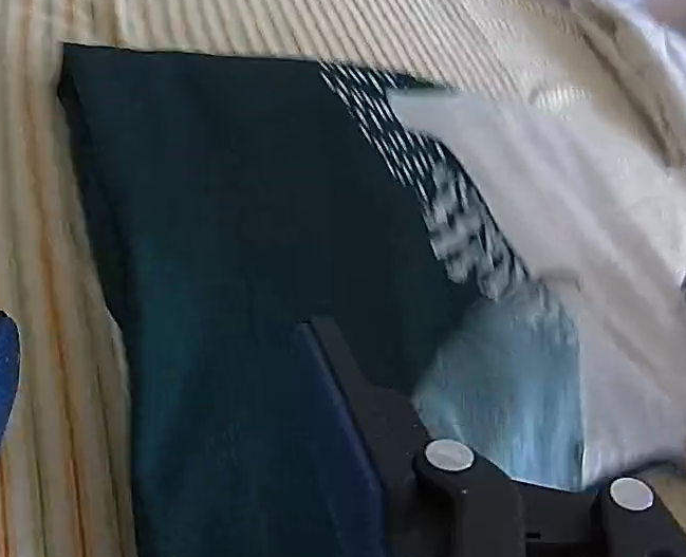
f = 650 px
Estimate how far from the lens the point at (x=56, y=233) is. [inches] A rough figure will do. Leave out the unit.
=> 7
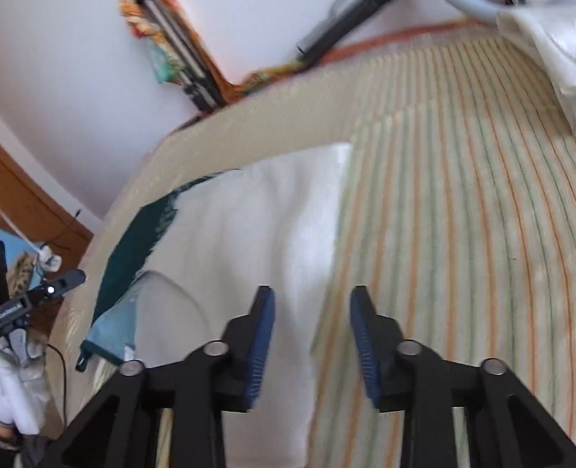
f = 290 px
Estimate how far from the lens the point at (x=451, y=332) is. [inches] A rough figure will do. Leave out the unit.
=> 4
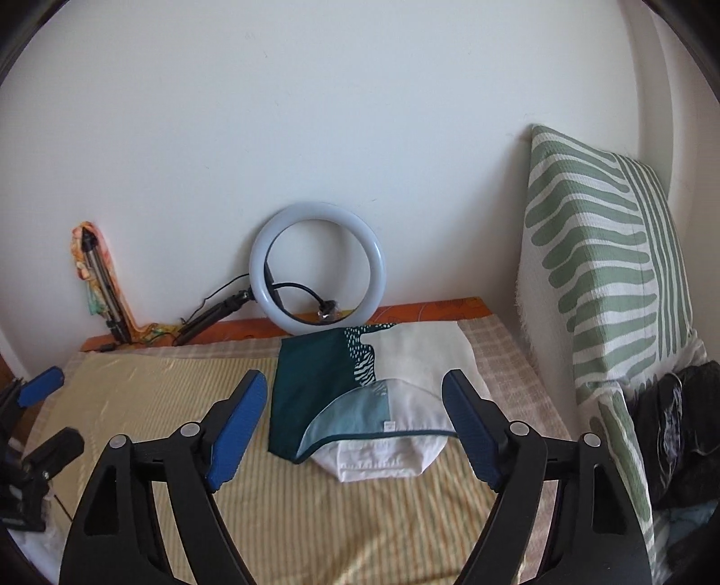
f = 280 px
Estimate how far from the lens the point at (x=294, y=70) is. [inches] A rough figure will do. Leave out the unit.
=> 13
